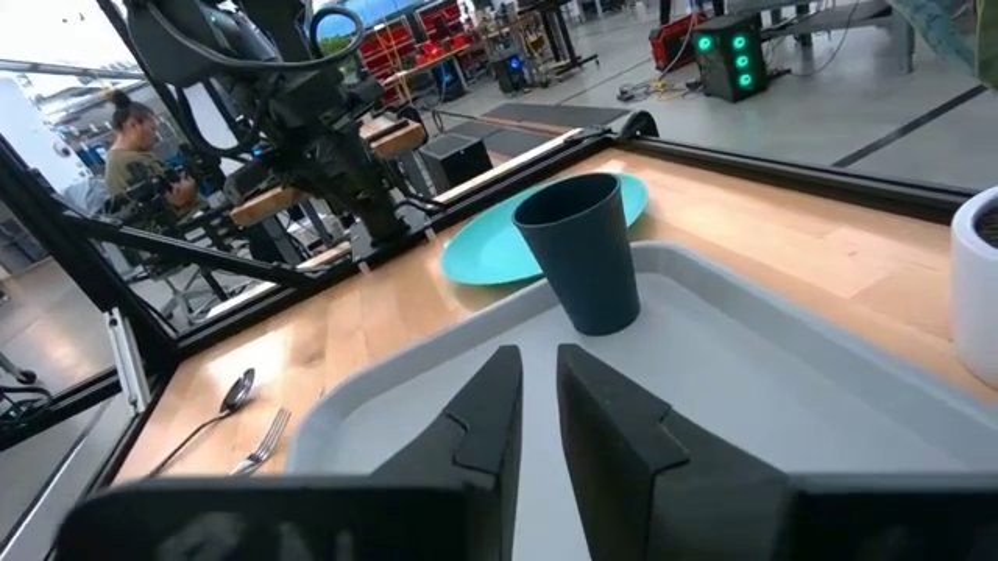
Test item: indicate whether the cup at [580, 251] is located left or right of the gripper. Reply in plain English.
Aligning the TCP with the cup at [580, 251] requires a shift to the right.
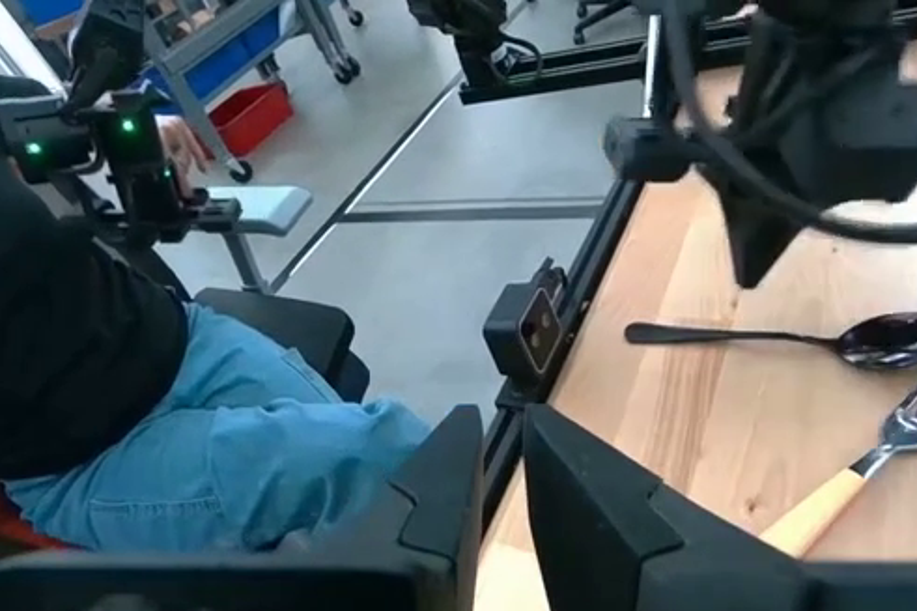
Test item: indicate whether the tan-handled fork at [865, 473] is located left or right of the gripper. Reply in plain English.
Aligning the TCP with the tan-handled fork at [865, 473] requires a shift to the right.
